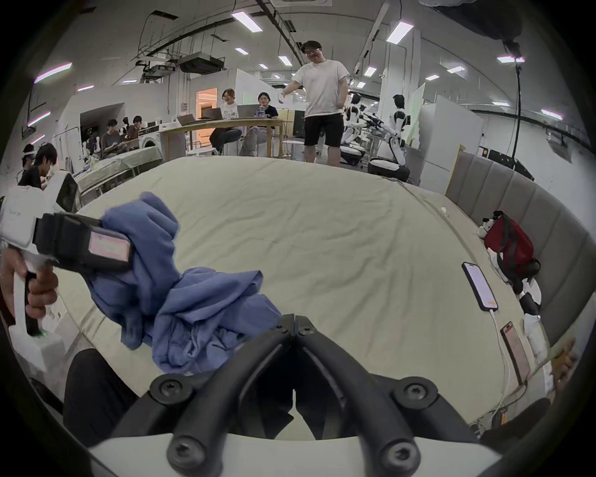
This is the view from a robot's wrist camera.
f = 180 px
The spot at (268,167) sits 830 millimetres from the camera.
Between the spot at (427,159) and the spot at (385,367), the nearer to the camera turns out to be the spot at (385,367).
From where the picture was taken, the spot at (363,202) is about 578 millimetres away.
The spot at (280,208) is at a depth of 479 millimetres.
Comparing how far the spot at (385,162) and the spot at (295,277) are from the camera, the farther is the spot at (385,162).
The spot at (385,162) and the spot at (295,277) sit about 2924 millimetres from each other.
